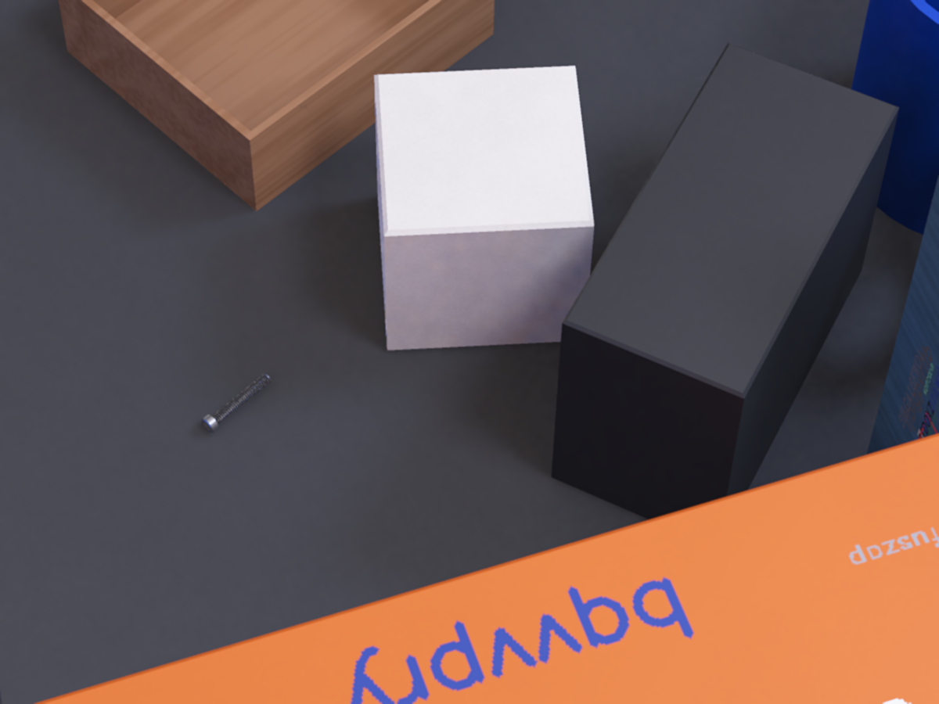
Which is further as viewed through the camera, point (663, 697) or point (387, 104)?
point (387, 104)

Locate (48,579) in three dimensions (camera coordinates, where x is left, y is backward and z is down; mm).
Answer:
(107, -656, 58)

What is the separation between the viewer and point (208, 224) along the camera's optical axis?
28.36 inches

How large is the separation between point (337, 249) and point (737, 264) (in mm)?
136

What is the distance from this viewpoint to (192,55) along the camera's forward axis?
751 mm

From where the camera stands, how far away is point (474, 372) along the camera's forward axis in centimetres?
69.3

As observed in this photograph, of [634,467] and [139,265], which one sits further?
[139,265]

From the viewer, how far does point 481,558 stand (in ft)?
2.169

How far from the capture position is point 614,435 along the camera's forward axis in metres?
0.644

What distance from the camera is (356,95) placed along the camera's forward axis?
0.724 metres

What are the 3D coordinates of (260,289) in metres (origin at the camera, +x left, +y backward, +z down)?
(0.057, -0.708, -0.017)

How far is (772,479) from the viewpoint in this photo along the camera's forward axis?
2.216 ft

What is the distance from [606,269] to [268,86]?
0.161m

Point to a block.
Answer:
[481, 205]

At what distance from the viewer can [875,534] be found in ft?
1.066

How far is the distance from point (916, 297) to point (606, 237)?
15.4 centimetres

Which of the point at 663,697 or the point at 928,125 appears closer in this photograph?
the point at 663,697

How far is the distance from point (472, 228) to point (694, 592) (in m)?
0.341
